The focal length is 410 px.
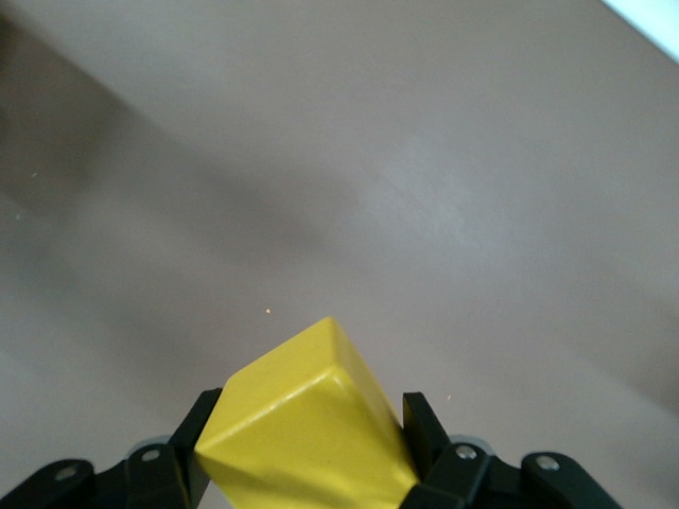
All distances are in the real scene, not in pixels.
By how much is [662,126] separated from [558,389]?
32.1 centimetres

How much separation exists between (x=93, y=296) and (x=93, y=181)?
13.8 centimetres

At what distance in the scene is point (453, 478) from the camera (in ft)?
0.322

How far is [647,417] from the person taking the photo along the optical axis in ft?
1.652

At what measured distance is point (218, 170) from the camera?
0.463 meters

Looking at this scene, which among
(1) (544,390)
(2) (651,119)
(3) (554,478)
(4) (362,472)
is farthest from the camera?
(1) (544,390)

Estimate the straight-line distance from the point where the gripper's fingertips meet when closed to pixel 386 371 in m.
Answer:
0.355

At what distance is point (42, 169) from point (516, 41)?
1.784 feet

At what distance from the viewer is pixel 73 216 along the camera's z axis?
1.564ft

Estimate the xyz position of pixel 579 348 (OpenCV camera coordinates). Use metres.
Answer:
(0.287, 0.111, 0.492)

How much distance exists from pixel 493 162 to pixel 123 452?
0.585 metres

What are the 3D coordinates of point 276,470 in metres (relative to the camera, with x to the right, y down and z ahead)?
(-0.019, 0.062, 0.119)

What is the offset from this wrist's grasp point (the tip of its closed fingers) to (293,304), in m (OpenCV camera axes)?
(-0.047, -0.002, 0.326)

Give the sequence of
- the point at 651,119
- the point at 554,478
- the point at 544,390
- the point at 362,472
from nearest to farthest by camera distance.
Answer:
the point at 554,478 < the point at 362,472 < the point at 651,119 < the point at 544,390

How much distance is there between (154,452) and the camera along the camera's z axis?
111 mm

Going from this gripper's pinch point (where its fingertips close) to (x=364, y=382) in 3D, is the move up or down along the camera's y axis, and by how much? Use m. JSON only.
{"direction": "up", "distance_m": 0.018}

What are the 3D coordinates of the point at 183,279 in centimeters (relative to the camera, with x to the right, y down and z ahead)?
(-18.9, 2.8, 48.7)

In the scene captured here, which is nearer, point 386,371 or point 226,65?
point 226,65

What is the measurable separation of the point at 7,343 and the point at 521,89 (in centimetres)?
67.9

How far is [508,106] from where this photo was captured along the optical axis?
442 mm

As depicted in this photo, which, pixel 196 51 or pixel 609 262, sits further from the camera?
pixel 609 262

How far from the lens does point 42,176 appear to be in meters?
0.469

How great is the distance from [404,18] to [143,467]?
459 mm

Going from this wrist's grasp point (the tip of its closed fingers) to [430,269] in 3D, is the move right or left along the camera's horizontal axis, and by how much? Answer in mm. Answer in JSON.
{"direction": "right", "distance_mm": 113}

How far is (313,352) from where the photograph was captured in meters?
0.136

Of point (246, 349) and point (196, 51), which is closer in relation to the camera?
point (196, 51)

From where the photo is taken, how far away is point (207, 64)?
1.449 ft
